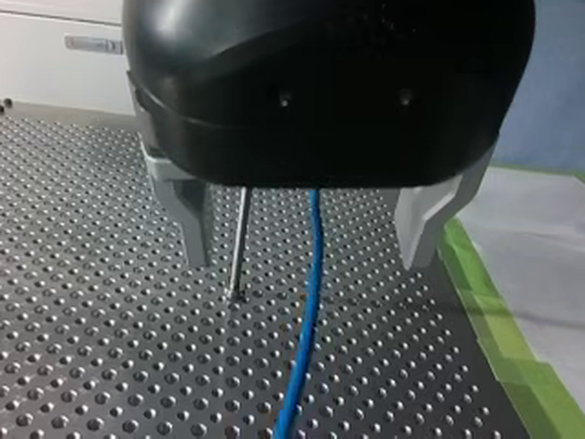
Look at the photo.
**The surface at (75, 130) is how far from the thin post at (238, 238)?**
About 0.383 m apart.

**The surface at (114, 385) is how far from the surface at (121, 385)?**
About 0.005 m apart.

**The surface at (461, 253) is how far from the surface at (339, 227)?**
About 0.126 m apart.

